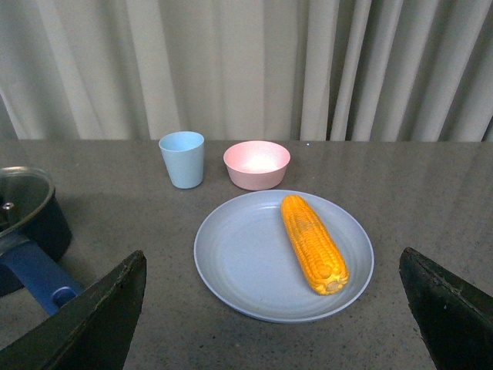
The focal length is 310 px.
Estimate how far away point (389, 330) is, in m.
0.32
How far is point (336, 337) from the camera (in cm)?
31.6
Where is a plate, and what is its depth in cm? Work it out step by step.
Location: (247, 264)
Opposite edges: (194, 256), (373, 256)
Span in the image = 373 - 194 = 179 px
Actual span ≈ 22.1 cm
Depth = focal length * actual span / span in the image = 310 * 22.1 / 179 = 38.3 cm
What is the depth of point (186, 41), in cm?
62.1
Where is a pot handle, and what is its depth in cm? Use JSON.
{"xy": [51, 287], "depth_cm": 26.8}
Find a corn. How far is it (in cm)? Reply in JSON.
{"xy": [322, 262], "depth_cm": 33.9}
